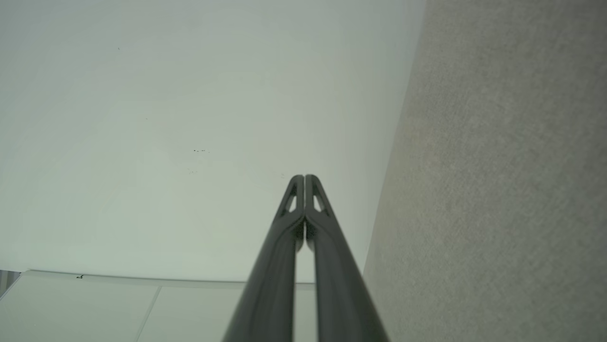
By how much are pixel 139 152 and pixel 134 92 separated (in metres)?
0.190

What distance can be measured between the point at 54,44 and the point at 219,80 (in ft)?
1.385

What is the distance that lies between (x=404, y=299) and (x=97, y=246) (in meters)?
1.214

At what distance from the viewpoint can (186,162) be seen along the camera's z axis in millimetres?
711

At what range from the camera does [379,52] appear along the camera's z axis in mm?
527

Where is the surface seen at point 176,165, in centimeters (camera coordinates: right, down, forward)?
(-39.3, -0.9, 71.9)

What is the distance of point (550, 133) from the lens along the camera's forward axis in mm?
125

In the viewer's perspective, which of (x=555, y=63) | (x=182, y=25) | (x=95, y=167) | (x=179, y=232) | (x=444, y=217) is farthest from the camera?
(x=179, y=232)

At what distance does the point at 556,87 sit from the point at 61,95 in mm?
955

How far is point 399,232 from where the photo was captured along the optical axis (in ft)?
1.080

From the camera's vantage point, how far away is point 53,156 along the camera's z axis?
716mm

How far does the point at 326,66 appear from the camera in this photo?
0.548 meters

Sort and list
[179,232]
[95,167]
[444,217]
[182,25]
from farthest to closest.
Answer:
1. [179,232]
2. [95,167]
3. [182,25]
4. [444,217]

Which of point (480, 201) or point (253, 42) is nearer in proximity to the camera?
point (480, 201)

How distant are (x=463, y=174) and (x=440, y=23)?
15.9cm

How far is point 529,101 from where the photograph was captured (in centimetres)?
13.7

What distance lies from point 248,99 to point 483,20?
1.685ft

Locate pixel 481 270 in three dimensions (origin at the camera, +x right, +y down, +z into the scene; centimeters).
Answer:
(14.0, 7.9, 17.4)

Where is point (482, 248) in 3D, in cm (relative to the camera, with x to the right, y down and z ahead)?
(14.0, 6.2, 17.4)

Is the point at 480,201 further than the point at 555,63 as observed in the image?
Yes

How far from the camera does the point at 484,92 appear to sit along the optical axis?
0.568ft

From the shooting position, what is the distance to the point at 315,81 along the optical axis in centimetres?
56.8

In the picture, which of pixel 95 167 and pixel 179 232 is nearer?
pixel 95 167
